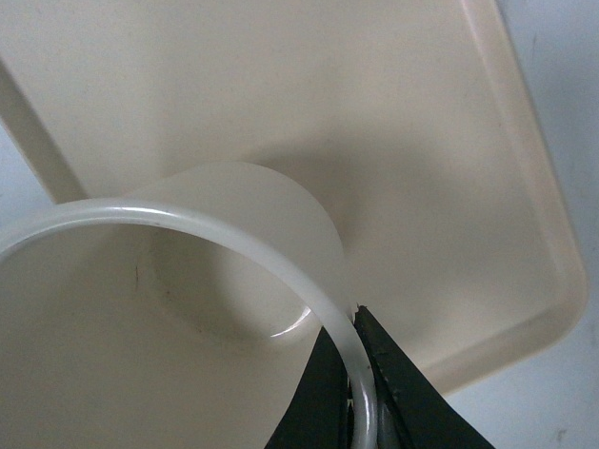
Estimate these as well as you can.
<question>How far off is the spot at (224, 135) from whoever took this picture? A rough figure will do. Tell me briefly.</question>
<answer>From the lens, the spot at (224, 135) is about 7 in away.</answer>
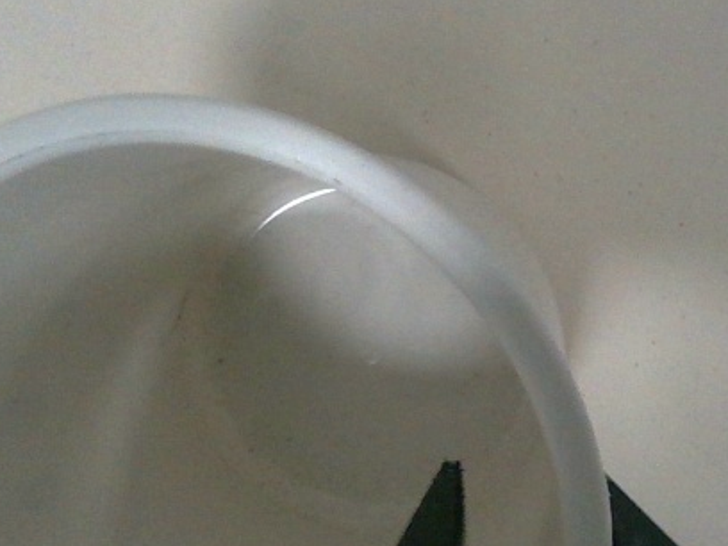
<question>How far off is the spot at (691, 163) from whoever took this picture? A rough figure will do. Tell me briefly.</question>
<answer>From the lens, the spot at (691, 163) is about 6 in away.</answer>
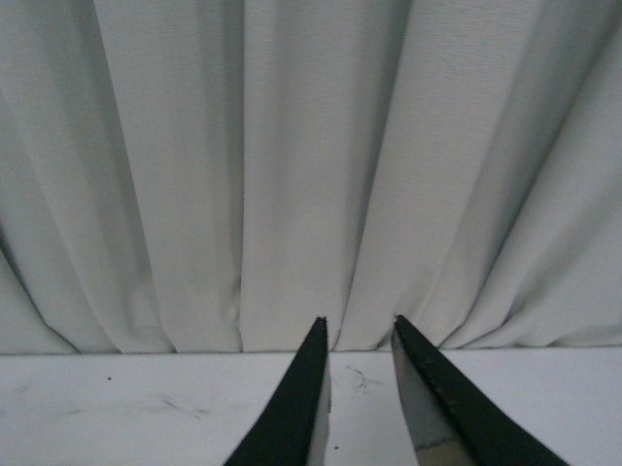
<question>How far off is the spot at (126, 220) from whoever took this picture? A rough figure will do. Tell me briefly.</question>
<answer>From the lens, the spot at (126, 220) is about 12 in away.</answer>
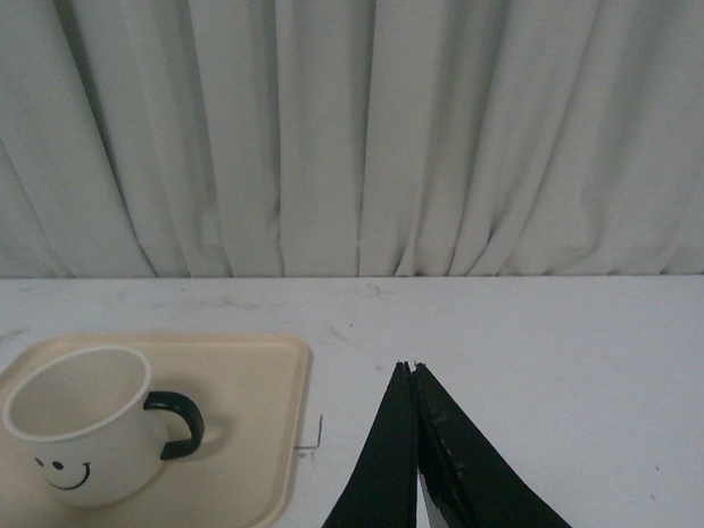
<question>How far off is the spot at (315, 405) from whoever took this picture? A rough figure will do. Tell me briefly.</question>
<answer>From the lens, the spot at (315, 405) is about 17 in away.</answer>
